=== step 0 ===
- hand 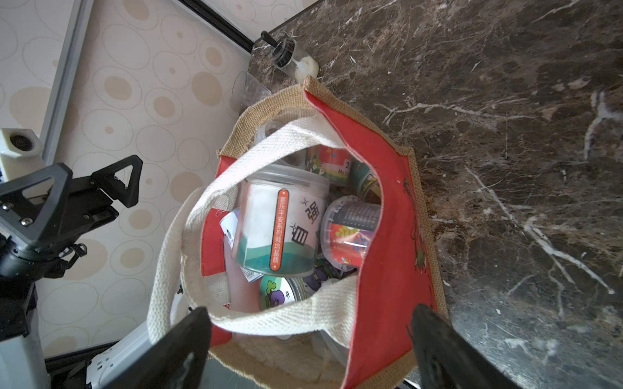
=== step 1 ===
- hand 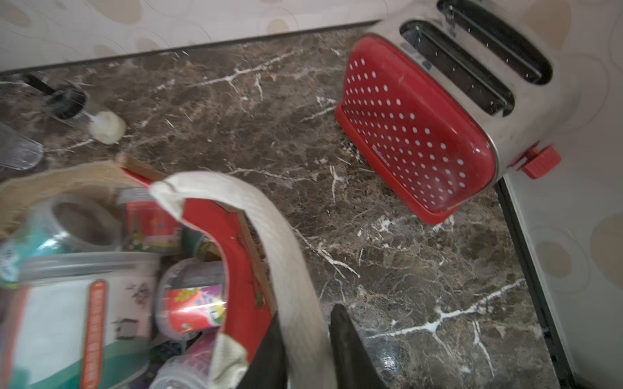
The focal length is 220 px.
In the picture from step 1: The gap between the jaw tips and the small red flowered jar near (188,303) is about 0.15m.
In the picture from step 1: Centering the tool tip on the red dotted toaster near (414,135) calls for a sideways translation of 0.13m right.
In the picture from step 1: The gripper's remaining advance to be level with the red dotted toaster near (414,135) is 0.21m.
